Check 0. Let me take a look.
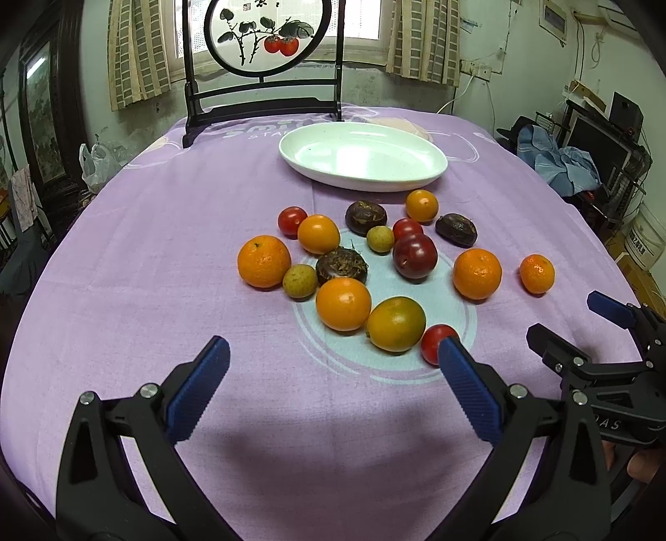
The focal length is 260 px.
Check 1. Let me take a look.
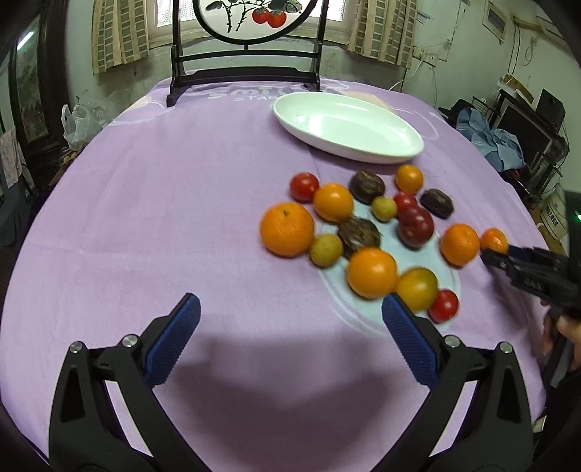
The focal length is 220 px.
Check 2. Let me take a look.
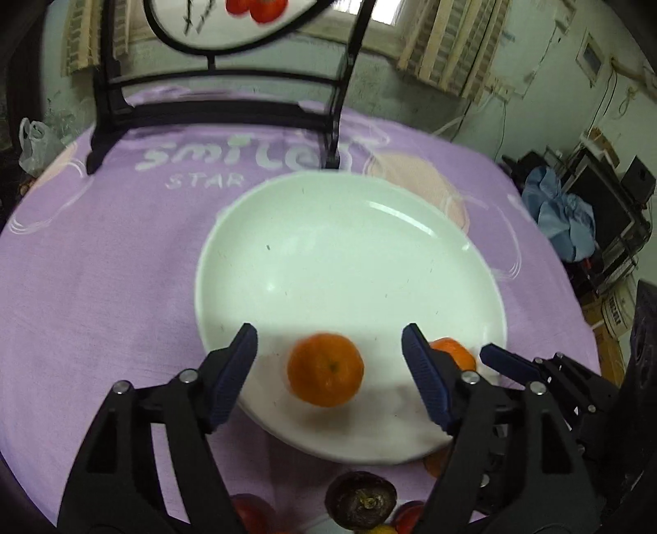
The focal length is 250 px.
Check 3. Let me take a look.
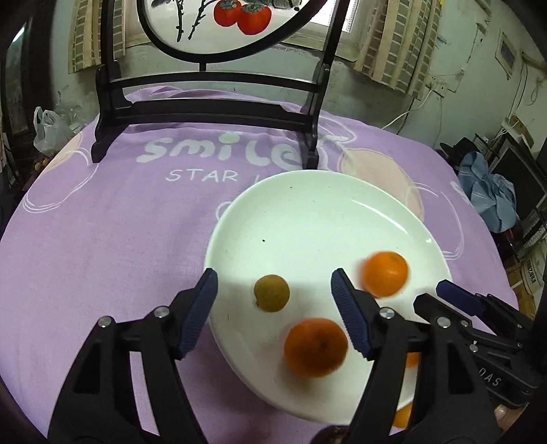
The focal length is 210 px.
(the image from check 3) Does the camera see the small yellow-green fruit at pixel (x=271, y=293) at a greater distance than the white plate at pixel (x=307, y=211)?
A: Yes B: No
B: No
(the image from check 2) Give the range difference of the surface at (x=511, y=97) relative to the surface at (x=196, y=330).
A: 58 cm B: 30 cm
A: 58 cm
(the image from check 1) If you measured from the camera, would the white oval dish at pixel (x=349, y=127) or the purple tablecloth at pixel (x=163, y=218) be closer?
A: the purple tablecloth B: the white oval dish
A: the purple tablecloth
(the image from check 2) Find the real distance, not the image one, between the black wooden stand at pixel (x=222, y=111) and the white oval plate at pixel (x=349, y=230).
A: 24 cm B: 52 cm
A: 24 cm
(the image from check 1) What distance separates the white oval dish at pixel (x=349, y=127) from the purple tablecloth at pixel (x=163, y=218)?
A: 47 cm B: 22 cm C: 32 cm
C: 32 cm
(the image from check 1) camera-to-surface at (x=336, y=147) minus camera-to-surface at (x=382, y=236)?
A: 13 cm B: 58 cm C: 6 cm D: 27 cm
C: 6 cm
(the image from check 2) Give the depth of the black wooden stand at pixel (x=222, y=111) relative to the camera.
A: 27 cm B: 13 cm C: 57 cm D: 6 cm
A: 27 cm
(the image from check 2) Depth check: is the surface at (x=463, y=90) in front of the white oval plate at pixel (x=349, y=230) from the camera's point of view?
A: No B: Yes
A: No
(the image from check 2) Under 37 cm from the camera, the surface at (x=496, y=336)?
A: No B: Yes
B: Yes
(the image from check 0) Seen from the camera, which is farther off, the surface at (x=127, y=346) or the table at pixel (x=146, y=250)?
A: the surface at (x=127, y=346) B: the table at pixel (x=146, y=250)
B: the table at pixel (x=146, y=250)
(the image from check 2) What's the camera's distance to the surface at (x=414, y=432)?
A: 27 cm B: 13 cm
B: 13 cm
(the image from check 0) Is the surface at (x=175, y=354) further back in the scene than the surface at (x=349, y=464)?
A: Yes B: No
A: Yes
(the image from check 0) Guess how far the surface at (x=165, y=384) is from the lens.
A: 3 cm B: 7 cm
B: 7 cm
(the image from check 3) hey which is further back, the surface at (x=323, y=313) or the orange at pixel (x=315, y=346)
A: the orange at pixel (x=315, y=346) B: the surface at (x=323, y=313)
B: the surface at (x=323, y=313)
